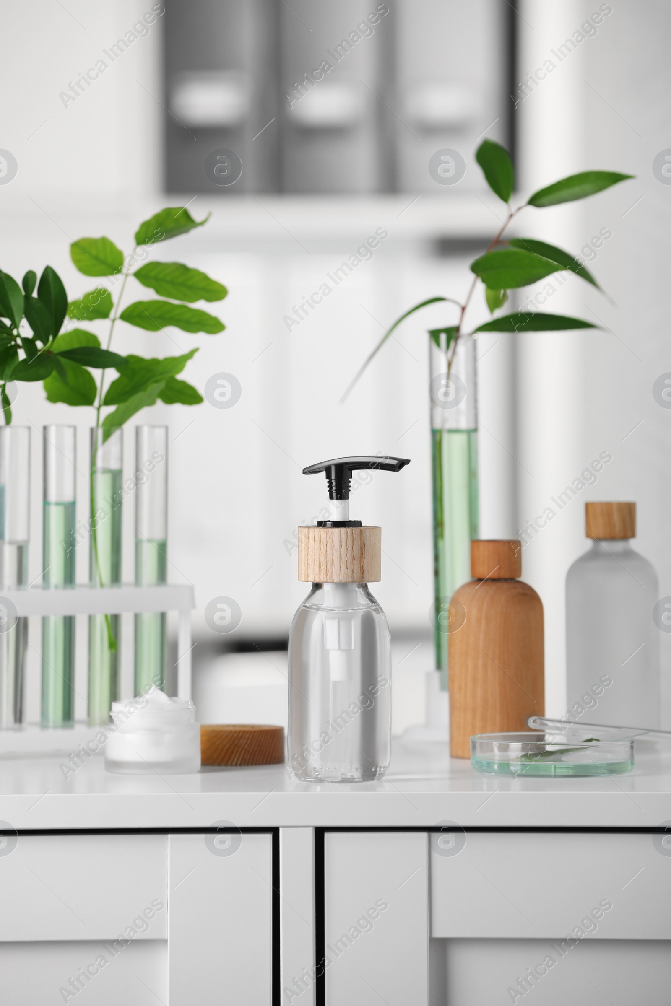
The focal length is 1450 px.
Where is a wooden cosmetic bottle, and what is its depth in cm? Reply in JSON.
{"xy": [494, 648], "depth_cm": 73.5}
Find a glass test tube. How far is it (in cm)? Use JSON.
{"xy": [454, 479], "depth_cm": 80.8}
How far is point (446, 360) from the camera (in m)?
0.828
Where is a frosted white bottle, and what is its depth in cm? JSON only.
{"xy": [613, 626], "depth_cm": 77.6}
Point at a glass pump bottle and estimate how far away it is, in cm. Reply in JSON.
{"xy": [340, 644], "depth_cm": 68.5}
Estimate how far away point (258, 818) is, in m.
0.644
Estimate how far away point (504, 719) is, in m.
0.733
